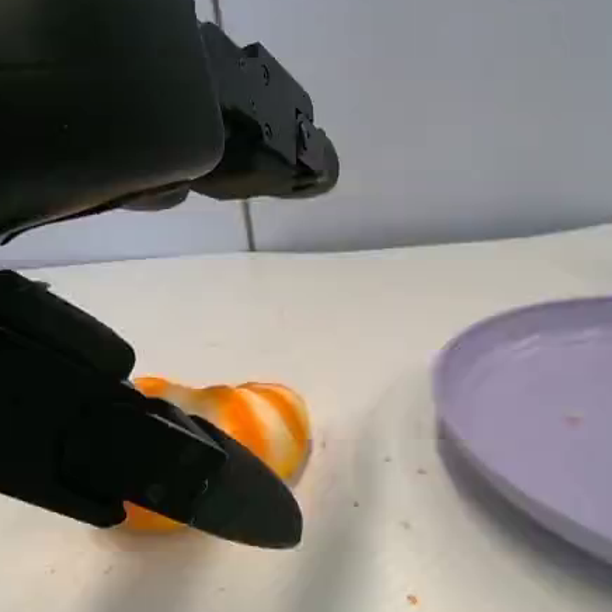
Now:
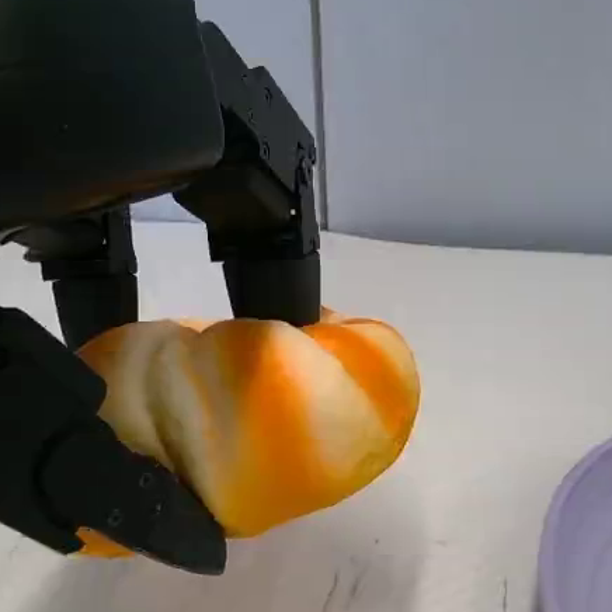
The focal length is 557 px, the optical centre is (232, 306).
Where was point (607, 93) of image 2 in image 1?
[442, 128]
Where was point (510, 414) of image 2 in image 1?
[410, 346]
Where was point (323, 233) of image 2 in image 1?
[250, 255]
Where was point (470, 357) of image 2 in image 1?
[378, 318]
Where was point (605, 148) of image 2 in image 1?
[449, 166]
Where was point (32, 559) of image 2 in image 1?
hidden
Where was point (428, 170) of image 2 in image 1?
[326, 195]
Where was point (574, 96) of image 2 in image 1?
[421, 131]
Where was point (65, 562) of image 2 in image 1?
hidden
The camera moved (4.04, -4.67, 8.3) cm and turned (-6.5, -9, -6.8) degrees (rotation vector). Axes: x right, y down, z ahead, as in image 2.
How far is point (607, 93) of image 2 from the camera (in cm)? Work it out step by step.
Same point in image 1: (442, 128)
Lens distortion: too large to triangulate
Estimated depth ≈ 35.6 cm
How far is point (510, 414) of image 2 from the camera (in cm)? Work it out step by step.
Same point in image 1: (410, 346)
Lens distortion: small
Corrected for the turn = (410, 346) rotated by (6.5, 9, 6.8) degrees = (509, 311)
Parallax in y = 311 - 414 = -103 px
Pixels from centre = 311 - 306 = 5 px
Depth = (focal length × move down - pixels from centre × move ahead) / parallax = (557 × (-4.67) - 5 × 8.3) / (-103) = (-2601.19 - 41.5) / (-103) = -2642.69 / (-103) = 25.7 cm
